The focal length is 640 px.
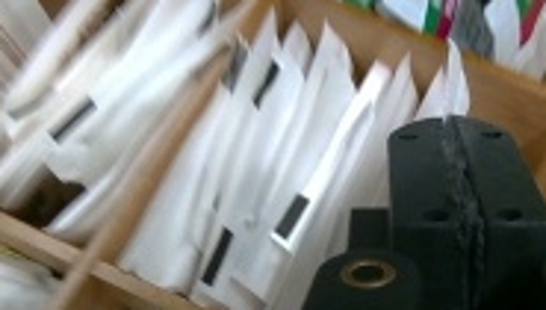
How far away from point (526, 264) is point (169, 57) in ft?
0.279

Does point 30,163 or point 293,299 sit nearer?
point 293,299

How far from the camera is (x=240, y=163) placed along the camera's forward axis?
122 millimetres

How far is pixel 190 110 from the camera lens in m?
0.126

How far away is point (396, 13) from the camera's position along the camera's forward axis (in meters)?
0.131

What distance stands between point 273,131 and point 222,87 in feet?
0.041

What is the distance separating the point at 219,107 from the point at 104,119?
0.073 ft

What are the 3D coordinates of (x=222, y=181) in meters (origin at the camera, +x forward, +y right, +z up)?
(0.120, -0.009, -0.005)

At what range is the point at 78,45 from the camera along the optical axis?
156mm

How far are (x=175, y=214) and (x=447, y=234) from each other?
0.175 ft

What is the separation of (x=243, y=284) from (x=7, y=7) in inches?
3.85

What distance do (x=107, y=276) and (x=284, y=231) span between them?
31 mm

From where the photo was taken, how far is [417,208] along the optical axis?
8.6 cm

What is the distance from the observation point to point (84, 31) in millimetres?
157

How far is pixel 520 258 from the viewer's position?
0.258 feet

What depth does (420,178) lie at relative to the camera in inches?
3.71

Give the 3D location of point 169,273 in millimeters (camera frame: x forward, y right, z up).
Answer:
(113, -17, -20)

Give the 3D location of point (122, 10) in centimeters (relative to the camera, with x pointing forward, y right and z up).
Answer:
(15.5, -3.3, 3.2)

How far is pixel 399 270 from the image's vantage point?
7.6 centimetres
